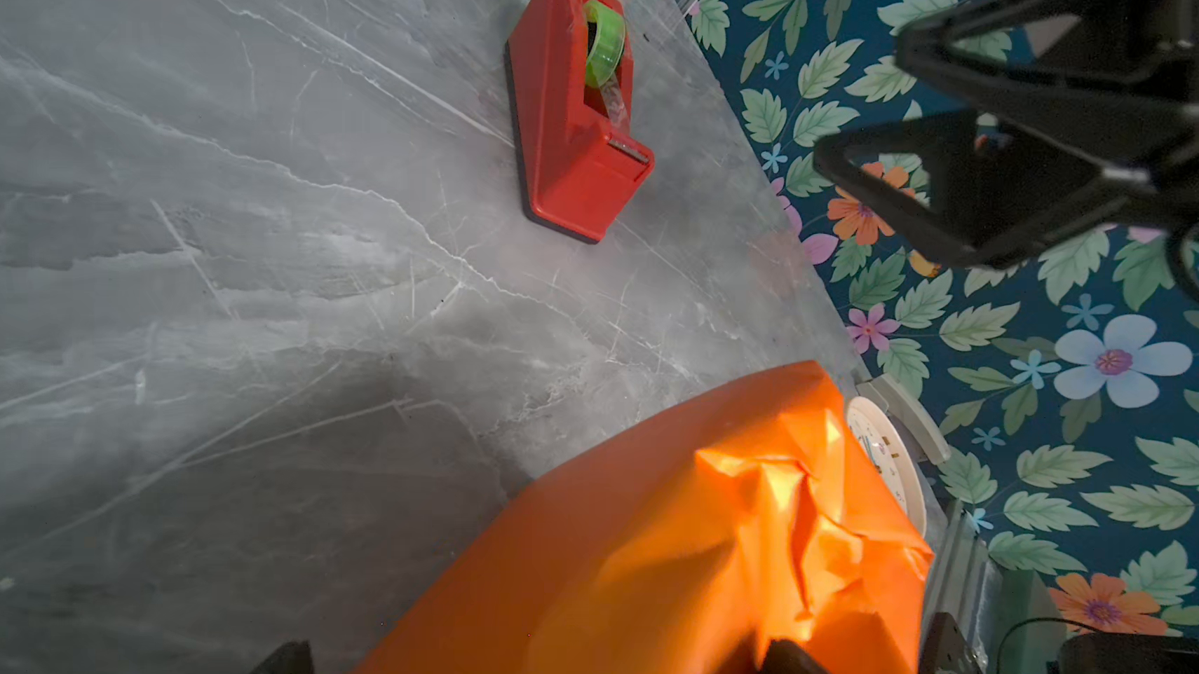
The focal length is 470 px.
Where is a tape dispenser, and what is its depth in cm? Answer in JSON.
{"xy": [564, 159], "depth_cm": 27.9}
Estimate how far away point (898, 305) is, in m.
0.589
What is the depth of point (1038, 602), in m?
0.525
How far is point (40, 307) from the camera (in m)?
0.151
